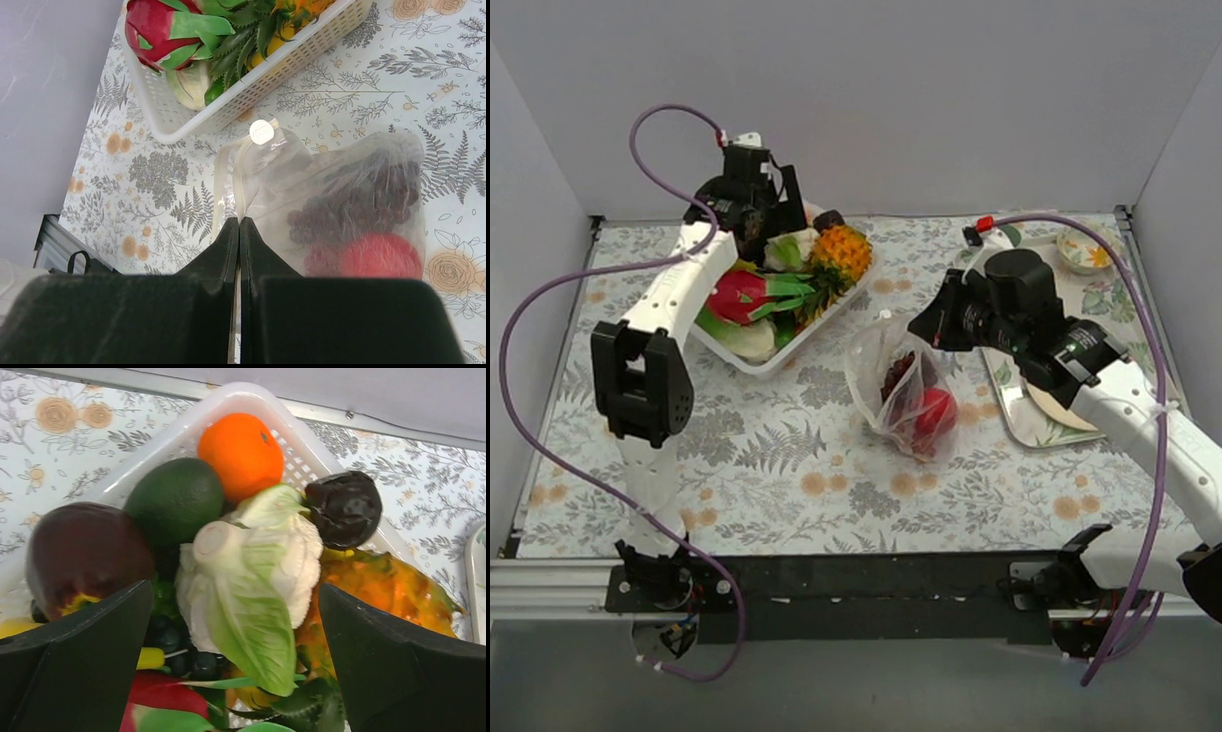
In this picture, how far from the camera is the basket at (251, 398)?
9.4 inches
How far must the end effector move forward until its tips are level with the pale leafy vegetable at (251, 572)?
0.9 inches
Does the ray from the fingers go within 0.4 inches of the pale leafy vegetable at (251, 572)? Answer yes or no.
no
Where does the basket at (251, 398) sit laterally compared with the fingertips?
right by 0.5 inches
